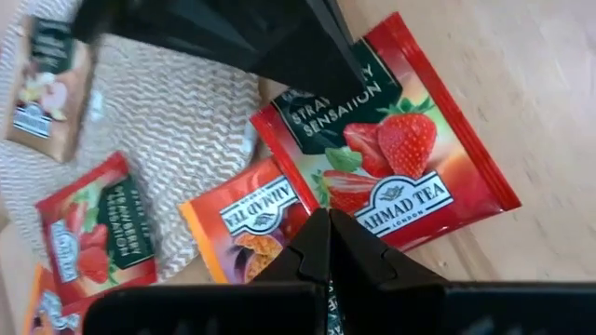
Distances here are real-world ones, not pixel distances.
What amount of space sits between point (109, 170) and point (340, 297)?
0.443ft

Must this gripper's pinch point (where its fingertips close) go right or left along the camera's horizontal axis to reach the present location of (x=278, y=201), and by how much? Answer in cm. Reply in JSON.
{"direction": "left", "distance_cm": 2.1}

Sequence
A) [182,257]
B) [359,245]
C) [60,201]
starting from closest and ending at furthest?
[359,245]
[182,257]
[60,201]

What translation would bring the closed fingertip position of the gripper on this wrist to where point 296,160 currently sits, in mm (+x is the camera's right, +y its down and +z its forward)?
(-13, -21, 7)

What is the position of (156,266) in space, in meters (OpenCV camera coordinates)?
(-0.070, 0.048, 0.143)

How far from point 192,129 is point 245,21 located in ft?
0.239

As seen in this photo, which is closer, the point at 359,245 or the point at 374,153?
the point at 359,245

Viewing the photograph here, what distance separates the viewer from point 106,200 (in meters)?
0.152

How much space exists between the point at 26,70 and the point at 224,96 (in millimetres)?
140

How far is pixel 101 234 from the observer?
15.1cm

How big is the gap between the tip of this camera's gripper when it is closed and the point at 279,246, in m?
0.026

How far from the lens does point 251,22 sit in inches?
3.17

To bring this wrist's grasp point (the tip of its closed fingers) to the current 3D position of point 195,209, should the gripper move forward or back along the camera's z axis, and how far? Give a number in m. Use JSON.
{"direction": "forward", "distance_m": 0.024}

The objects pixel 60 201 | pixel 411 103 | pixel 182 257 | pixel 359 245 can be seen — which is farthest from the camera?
pixel 60 201

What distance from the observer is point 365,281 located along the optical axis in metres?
0.062

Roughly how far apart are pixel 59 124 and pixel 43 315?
0.382 feet

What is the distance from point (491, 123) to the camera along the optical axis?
0.335ft

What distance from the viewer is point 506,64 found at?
0.101m

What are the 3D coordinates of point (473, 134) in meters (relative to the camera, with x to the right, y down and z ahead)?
(0.055, -0.011, 0.098)

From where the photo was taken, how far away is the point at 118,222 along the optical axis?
5.81 inches

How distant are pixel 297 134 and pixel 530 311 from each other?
0.294 feet

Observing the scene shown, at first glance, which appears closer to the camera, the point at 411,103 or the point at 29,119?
the point at 411,103

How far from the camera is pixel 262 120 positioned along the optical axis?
120mm

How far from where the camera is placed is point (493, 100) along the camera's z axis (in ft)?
0.335

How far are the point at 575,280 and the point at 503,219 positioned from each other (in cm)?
2.6

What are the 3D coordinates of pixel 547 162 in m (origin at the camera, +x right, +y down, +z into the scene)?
(0.078, -0.001, 0.096)
